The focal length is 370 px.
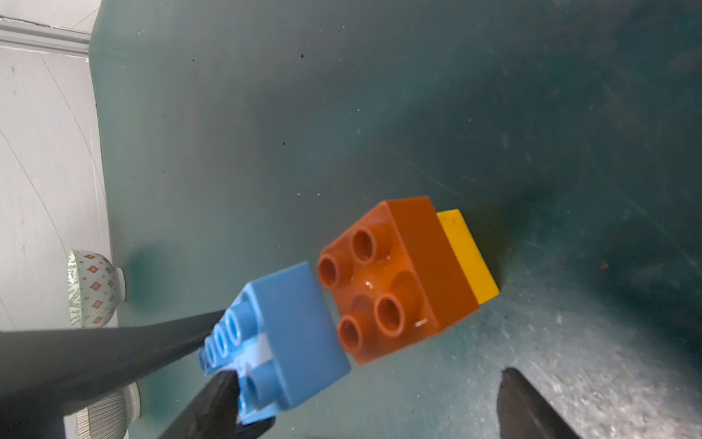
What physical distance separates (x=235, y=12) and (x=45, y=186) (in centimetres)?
62.1

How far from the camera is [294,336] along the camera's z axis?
0.336 feet

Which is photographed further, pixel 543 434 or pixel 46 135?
pixel 46 135

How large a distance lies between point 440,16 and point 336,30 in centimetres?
6.3

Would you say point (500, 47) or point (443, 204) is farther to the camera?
point (443, 204)

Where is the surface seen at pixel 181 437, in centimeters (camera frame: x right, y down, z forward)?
(-3.6, 4.3, 8.4)

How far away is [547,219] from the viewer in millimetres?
120

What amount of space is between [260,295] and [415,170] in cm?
8.4

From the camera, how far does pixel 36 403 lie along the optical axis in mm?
105

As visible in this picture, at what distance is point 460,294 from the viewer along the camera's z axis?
9.6 cm

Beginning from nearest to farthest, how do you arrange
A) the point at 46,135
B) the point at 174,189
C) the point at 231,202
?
the point at 231,202 → the point at 174,189 → the point at 46,135

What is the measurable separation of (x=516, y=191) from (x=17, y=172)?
821mm

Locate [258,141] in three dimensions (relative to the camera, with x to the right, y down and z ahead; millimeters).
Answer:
(-63, -50, 249)

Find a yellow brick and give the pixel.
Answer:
[466,252]

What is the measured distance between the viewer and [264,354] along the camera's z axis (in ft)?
0.331

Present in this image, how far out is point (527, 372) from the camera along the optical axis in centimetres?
13.1

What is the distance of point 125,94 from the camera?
1.646ft

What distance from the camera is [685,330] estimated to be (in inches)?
3.89
